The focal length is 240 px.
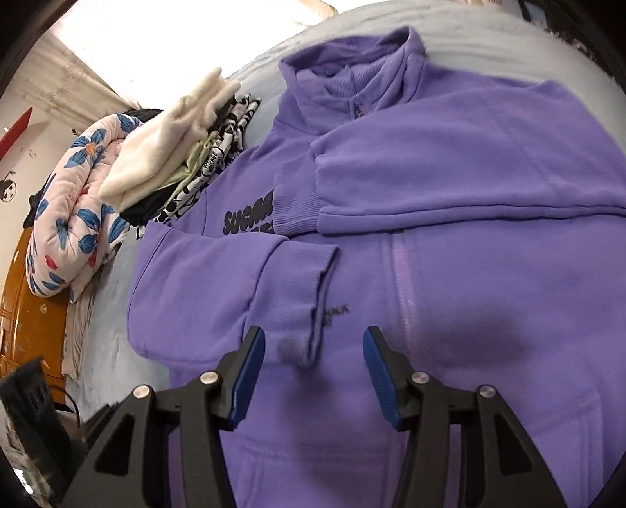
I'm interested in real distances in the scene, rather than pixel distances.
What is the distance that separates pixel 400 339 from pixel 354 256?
0.07 meters

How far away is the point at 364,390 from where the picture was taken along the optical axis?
0.12 metres

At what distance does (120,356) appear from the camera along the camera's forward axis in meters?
0.32

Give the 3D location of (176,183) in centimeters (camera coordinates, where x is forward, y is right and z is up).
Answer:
(33.3, -23.0, 14.3)

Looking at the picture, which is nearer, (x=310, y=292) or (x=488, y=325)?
(x=488, y=325)

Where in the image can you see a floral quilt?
(67,219)

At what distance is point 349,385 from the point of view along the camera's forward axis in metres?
0.12

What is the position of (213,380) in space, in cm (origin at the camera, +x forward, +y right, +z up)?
(6.9, -3.4, -3.7)

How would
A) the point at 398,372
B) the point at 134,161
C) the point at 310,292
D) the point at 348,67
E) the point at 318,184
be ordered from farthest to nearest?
the point at 134,161
the point at 348,67
the point at 318,184
the point at 310,292
the point at 398,372

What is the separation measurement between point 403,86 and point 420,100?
0.139 ft

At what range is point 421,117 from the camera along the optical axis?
175 mm

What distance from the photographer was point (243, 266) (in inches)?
7.54

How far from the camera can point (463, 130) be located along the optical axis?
0.15 meters

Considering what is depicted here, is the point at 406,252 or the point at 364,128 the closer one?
the point at 406,252

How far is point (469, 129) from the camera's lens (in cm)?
14.6

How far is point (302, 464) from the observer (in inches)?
4.30

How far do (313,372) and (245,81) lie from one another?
74.4cm

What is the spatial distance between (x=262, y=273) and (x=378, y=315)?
0.297 feet
